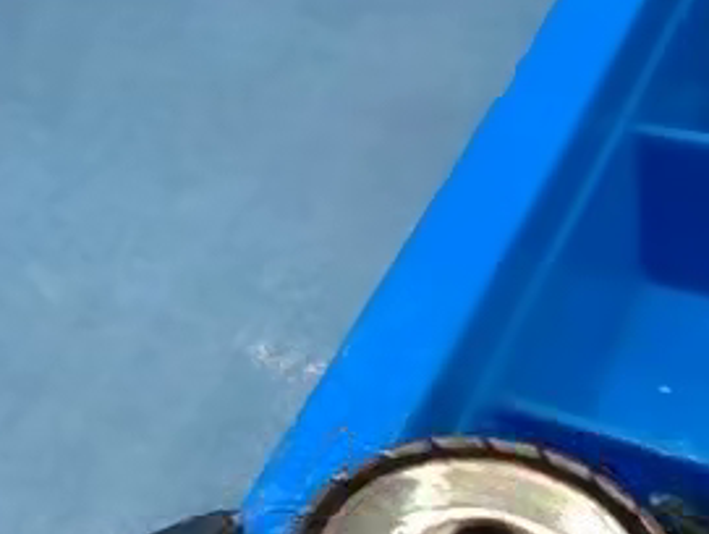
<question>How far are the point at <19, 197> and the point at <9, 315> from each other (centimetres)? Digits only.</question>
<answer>4</answer>
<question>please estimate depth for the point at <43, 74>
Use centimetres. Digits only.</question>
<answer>30</answer>
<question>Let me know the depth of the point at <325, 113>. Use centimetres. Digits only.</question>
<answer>26</answer>
